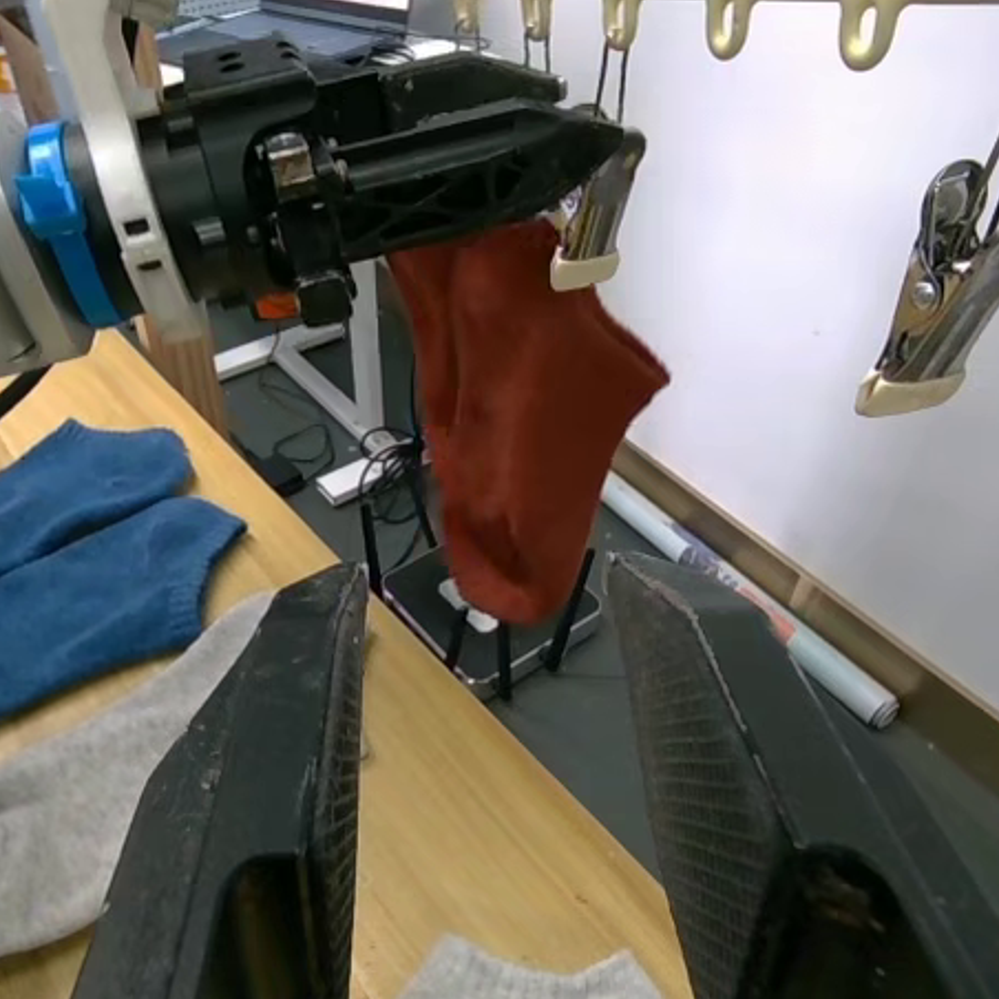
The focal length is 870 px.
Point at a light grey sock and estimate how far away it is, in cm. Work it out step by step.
Pixel: (465, 986)
Edges: (412, 981), (650, 981)
Size in pixels = 650 - 412 = 238 px
Actual size ≈ 7.6 cm
Depth = focal length × actual size / size in pixels = 870 × 7.6 / 238 = 27.8 cm
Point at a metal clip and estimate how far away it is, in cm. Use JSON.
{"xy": [960, 275], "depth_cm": 17.6}
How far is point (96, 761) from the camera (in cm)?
33.3
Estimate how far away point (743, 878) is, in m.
0.064
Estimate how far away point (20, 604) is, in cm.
39.9
